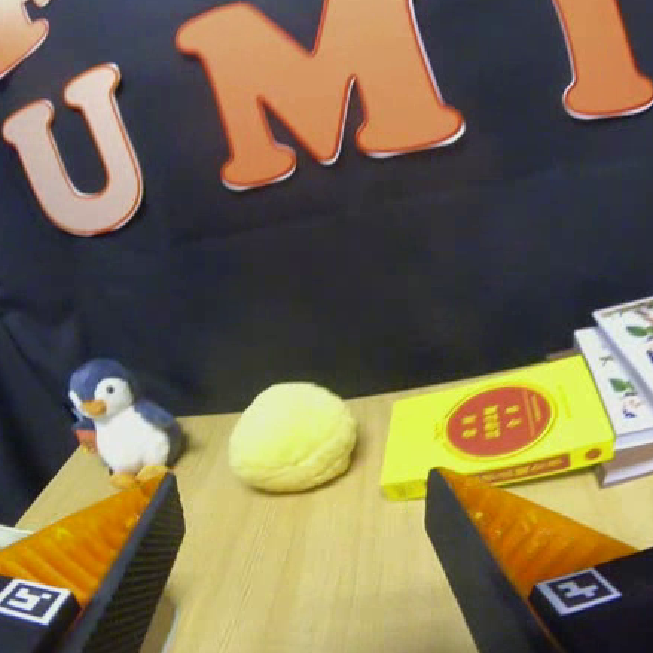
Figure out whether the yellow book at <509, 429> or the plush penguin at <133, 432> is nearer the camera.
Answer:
yellow book
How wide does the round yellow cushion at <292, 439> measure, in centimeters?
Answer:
15
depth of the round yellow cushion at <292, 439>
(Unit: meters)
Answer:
0.54
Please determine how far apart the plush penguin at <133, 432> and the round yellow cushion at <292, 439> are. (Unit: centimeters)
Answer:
26
